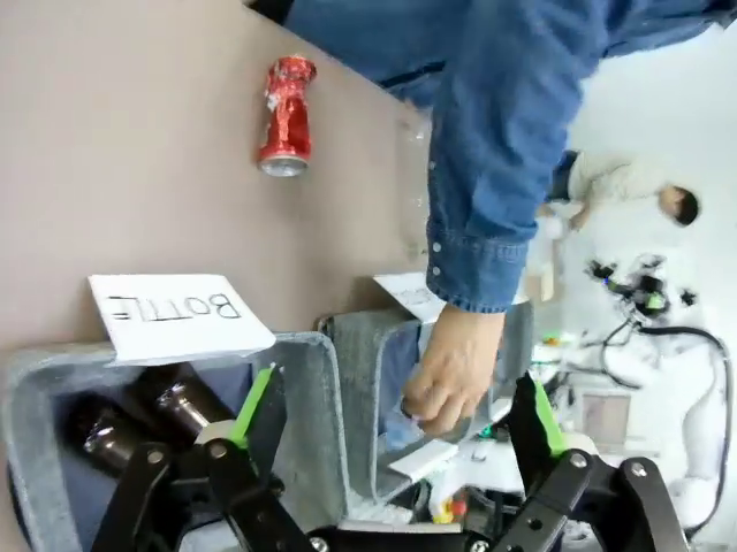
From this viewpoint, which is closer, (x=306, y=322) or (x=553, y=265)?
(x=306, y=322)

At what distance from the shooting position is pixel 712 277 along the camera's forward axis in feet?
8.024

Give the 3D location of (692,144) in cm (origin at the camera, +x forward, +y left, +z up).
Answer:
(242.8, -252.4, 107.7)

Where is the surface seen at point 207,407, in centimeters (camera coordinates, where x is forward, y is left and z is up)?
(31.6, 13.3, -10.3)

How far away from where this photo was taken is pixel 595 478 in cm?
9.2

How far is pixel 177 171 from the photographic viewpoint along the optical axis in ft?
1.145

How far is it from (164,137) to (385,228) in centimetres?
36.0

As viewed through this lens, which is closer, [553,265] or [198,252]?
[198,252]

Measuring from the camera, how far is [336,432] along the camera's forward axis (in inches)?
15.02

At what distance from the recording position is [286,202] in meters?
0.462

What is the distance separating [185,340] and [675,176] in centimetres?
351.6

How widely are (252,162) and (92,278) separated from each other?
212 millimetres

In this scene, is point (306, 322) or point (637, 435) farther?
point (637, 435)

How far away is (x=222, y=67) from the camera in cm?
38.2

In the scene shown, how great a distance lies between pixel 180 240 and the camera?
35.3cm

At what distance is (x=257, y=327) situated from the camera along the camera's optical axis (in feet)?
1.085

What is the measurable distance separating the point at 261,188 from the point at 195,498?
37.9cm

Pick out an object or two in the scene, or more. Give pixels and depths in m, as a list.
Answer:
- red can [285, 119]: 0.408 m
